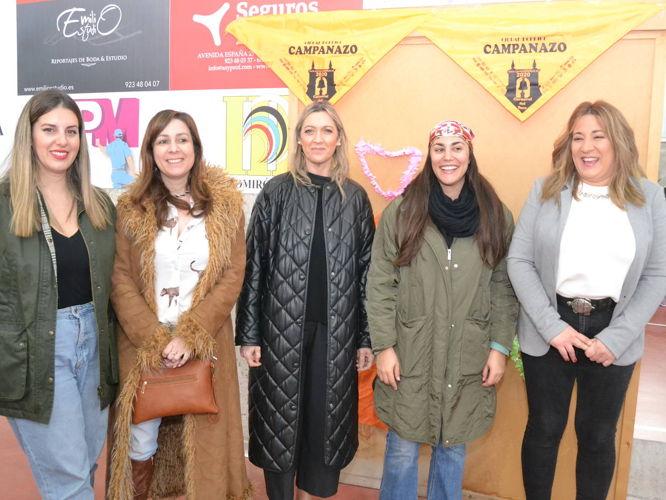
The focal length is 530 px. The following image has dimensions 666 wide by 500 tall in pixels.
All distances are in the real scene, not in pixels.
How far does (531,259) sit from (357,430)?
103 centimetres

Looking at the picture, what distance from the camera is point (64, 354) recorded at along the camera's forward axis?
1.77 metres

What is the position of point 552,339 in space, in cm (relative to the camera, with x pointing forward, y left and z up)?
(200, -83, -34)

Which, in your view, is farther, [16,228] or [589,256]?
[589,256]

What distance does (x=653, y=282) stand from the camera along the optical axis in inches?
79.8

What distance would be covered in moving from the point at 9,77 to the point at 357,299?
9.77 feet

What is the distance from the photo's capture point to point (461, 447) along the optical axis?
7.03 feet

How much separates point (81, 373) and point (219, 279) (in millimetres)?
586

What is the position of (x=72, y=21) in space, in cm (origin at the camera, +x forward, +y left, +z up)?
(335, 167, 147)

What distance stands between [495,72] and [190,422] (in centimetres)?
217

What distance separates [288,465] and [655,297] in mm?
1587

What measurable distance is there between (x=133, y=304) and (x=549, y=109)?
7.01 ft

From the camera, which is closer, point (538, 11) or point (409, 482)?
point (409, 482)

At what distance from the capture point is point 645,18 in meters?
2.43

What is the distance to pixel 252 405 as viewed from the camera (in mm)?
2254

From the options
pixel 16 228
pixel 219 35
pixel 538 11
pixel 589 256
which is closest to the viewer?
pixel 16 228

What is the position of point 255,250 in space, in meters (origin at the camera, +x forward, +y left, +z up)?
(2.19, 0.32, 0.00)

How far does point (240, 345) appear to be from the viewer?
220 cm

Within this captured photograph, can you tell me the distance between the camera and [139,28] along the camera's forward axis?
320cm

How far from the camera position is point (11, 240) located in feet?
5.51

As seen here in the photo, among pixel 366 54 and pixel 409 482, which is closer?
pixel 409 482

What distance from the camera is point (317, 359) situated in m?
2.18

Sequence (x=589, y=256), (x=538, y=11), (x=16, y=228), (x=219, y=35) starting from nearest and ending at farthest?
(x=16, y=228) < (x=589, y=256) < (x=538, y=11) < (x=219, y=35)
